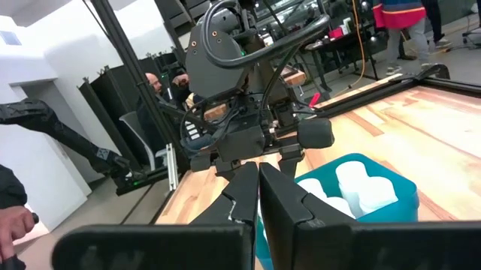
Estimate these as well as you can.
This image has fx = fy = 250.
Quick check: width of the bottle at <378, 196> in centimeters?
Approx. 3.7 centimetres
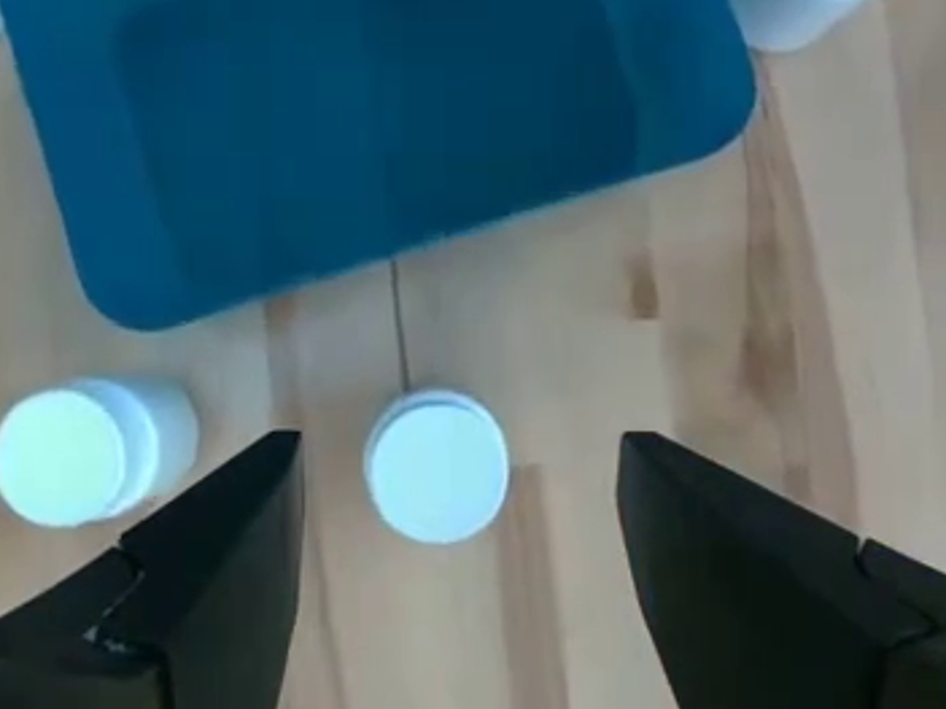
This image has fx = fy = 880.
Quick check: width of the cap at <435, 446> in centimeters?
Approx. 3.6 centimetres
